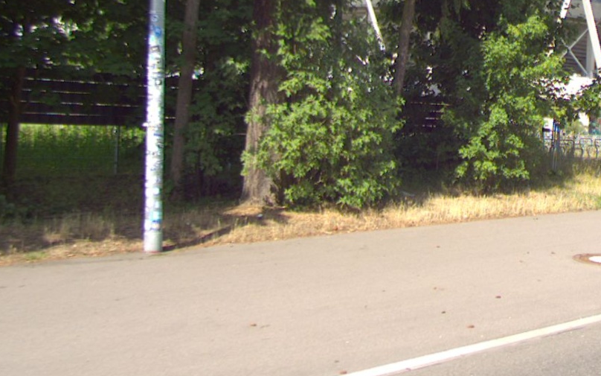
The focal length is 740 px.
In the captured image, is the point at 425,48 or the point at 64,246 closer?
the point at 64,246

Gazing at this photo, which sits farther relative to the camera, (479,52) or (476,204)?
(479,52)

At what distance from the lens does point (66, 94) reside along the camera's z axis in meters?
14.7

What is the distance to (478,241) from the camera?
32.5 feet

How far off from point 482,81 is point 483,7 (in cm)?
429

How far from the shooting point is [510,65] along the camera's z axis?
45.5 feet

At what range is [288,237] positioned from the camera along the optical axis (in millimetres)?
10242

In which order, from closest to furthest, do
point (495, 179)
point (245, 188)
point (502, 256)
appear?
1. point (502, 256)
2. point (245, 188)
3. point (495, 179)

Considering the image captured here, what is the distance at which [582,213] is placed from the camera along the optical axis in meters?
13.0

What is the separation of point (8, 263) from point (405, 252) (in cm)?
440

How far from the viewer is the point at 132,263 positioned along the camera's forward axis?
332 inches

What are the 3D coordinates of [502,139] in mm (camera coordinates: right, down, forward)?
(3883, -877, 13798)

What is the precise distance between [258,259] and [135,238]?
1862 millimetres

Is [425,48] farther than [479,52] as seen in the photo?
Yes

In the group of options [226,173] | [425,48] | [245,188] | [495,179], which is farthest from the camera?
[425,48]

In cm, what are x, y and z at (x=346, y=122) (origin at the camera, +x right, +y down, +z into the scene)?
(74, -97, 1142)

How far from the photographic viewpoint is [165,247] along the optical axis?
9.39 meters

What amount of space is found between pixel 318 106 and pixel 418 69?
7.71 m

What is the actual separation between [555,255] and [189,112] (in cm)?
649

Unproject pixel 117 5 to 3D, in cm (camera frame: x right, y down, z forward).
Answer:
(-294, -290, 1270)

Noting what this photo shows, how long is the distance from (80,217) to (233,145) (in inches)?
113

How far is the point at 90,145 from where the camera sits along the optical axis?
16872 millimetres

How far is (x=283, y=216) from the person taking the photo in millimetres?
11130
